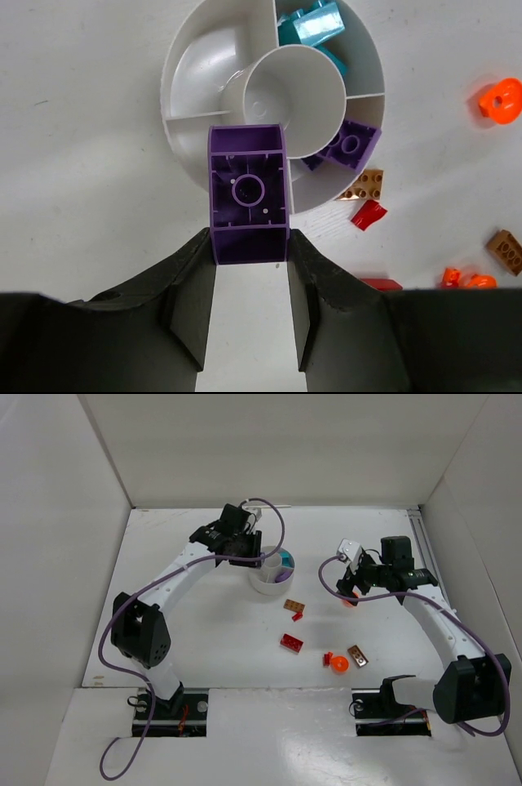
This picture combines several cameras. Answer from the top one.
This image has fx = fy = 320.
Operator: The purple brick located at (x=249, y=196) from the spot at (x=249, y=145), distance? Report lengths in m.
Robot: 0.024
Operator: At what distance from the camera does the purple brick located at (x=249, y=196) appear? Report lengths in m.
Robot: 0.143
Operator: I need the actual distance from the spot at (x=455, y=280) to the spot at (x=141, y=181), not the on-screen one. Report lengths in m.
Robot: 0.381
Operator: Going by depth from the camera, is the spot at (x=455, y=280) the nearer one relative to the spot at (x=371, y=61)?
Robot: No.
